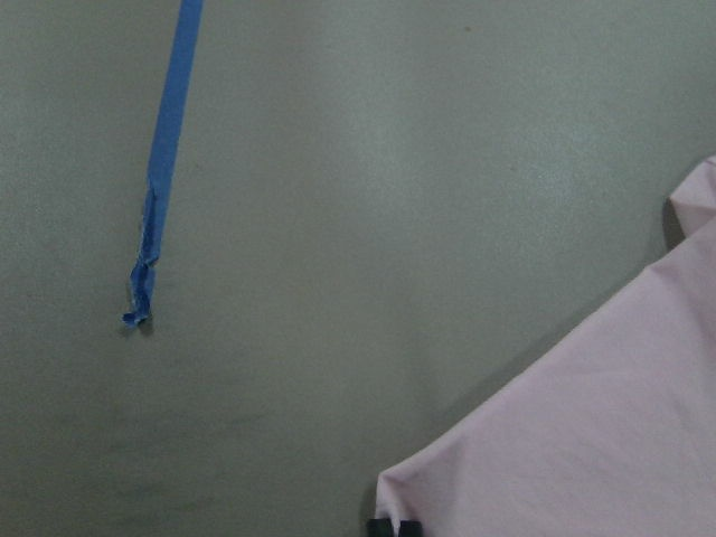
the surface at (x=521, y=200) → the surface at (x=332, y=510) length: 0.130 m
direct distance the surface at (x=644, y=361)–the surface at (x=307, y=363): 0.117 m
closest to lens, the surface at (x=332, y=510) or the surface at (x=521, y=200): The surface at (x=332, y=510)
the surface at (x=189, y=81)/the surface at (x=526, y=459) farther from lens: The surface at (x=189, y=81)
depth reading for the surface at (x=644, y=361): 0.180 m
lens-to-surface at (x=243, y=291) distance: 0.184 m
